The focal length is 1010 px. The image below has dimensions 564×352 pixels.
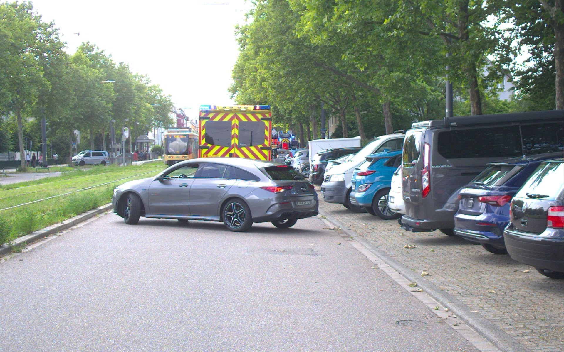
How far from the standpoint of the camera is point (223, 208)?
19.8 m

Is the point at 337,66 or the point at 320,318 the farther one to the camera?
the point at 337,66

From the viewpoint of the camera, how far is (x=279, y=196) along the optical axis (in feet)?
63.0

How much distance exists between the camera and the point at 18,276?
12.1m

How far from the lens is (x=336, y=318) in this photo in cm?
948

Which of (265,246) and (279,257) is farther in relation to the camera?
(265,246)

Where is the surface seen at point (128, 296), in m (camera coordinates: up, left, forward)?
(-1.31, 1.61, 10.69)

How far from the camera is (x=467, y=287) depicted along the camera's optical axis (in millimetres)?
11296

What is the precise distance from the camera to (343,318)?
9.49 m

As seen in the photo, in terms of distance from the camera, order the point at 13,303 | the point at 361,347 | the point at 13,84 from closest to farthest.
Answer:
1. the point at 361,347
2. the point at 13,303
3. the point at 13,84

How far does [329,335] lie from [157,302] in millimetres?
2362

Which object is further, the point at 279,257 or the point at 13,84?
the point at 13,84

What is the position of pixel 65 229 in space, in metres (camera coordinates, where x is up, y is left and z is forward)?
(-1.05, 3.99, 18.67)

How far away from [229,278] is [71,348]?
452cm

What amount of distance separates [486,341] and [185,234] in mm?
10705

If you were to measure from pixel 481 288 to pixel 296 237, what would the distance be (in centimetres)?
736

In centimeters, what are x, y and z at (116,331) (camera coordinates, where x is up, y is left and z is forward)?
(-137, 141, 867)

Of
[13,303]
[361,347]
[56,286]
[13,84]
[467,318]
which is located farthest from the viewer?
[13,84]

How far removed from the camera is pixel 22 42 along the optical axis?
72983mm

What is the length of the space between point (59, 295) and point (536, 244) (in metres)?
5.04

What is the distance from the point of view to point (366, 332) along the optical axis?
878 centimetres

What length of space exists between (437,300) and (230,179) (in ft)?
31.1

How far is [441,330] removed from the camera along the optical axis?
903 cm
